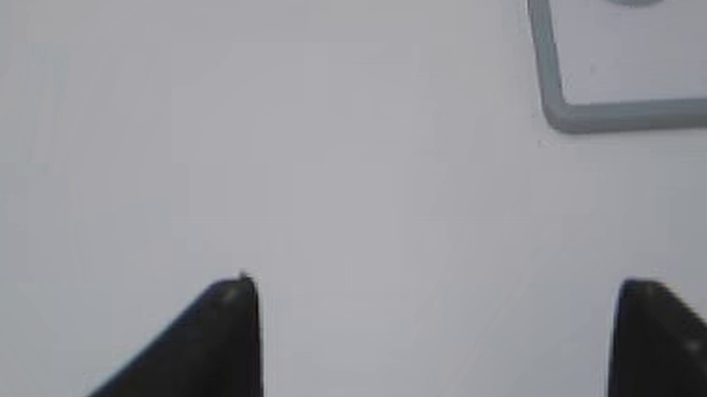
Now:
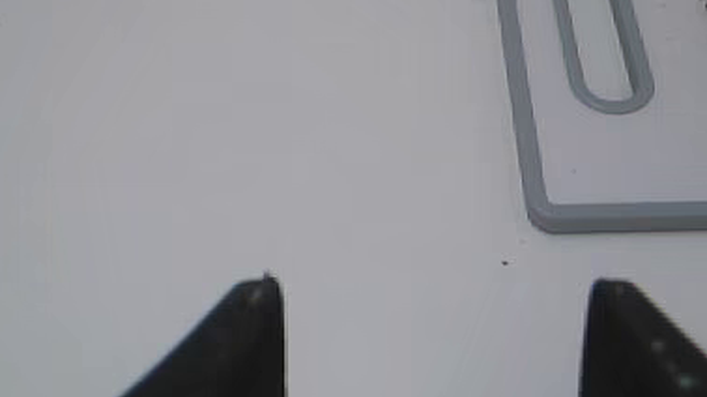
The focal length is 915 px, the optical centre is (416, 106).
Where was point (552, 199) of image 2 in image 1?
[569, 99]
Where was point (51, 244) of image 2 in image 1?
[72, 158]
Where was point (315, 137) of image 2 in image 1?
[327, 40]
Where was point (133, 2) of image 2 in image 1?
out of view
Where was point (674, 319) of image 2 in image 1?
[690, 217]
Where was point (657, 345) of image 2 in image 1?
on the gripper
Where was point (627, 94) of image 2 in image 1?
out of view
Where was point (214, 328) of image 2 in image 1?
on the gripper
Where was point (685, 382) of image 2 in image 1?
on the gripper
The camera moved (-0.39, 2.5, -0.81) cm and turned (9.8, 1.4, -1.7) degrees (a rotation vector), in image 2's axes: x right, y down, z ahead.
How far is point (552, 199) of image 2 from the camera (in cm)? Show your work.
Same point in image 1: (569, 99)
Lens distortion: small
With the camera's turn undone = (569, 99) rotated by (-9.8, -1.4, 1.7) degrees = (546, 261)
Disparity in y = 261 − 199 = 62 px
Pixels from centre = 261 − 106 = 155 px
Depth = (focal length × move down − pixels from centre × move ahead) ÷ disparity = (915 × 2.5 − 155 × (-0.81)) ÷ 62 = (2287.5 − (-125.55)) ÷ 62 = 2413.05 ÷ 62 = 38.9 cm
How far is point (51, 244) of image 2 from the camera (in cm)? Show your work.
Same point in image 1: (72, 158)
Lens distortion: small
With the camera's turn undone = (72, 158) rotated by (-9.8, -1.4, 1.7) degrees = (34, 308)
Disparity in y = 308 − 244 = 64 px
Pixels from centre = 308 − 106 = 202 px
Depth = (focal length × move down − pixels from centre × move ahead) ÷ disparity = (915 × 2.5 − 202 × (-0.81)) ÷ 64 = (2287.5 − (-163.62)) ÷ 64 = 2451.12 ÷ 64 = 38.3 cm
